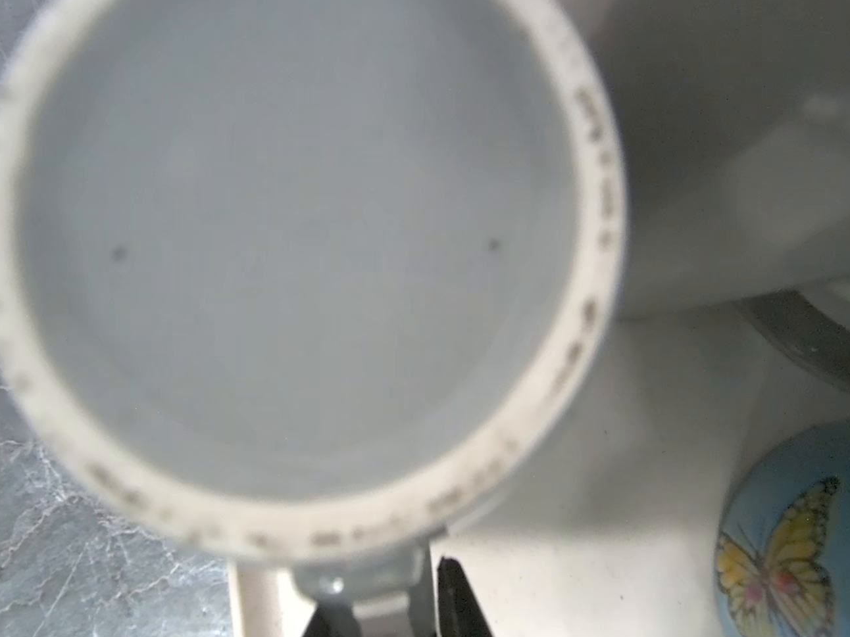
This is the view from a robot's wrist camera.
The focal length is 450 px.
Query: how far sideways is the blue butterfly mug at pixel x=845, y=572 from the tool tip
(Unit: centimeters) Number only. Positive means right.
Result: 9.2
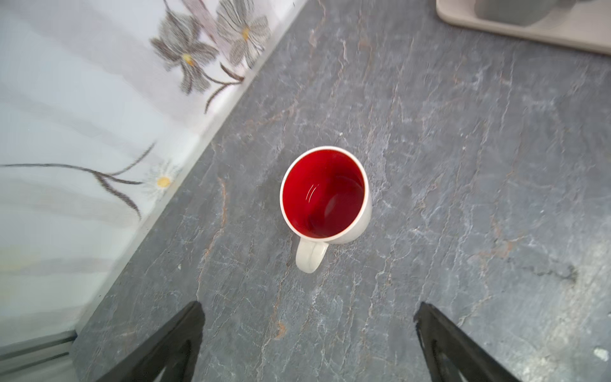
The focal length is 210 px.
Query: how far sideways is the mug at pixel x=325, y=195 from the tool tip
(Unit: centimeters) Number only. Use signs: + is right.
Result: 2.0
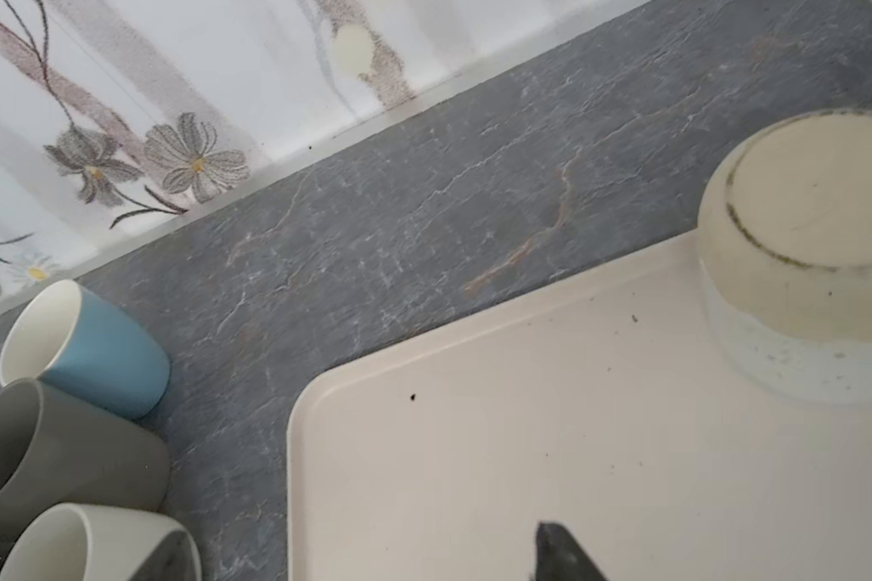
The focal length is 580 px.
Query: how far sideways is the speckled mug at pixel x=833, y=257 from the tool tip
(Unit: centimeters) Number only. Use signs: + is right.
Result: 16.4
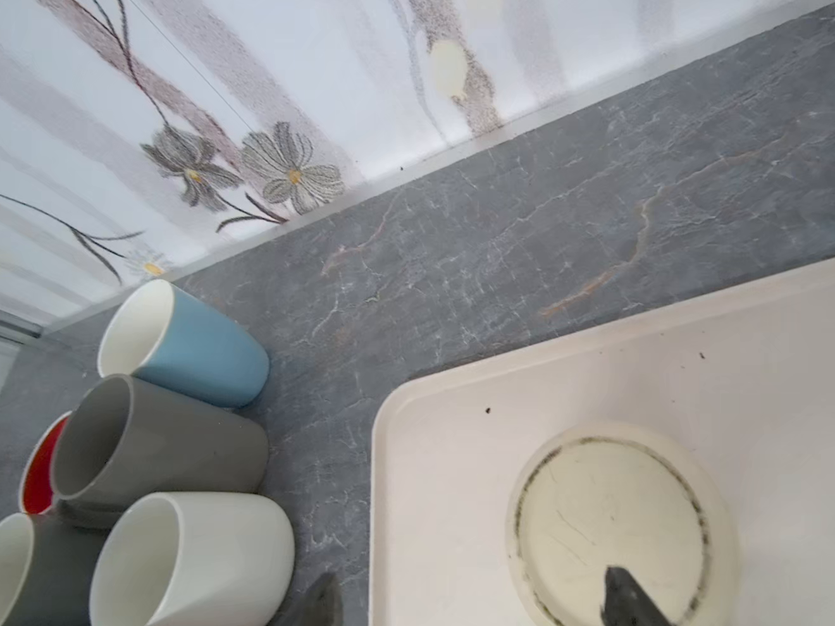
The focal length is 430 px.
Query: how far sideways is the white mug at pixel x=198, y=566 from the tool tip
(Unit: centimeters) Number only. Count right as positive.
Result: -16.0
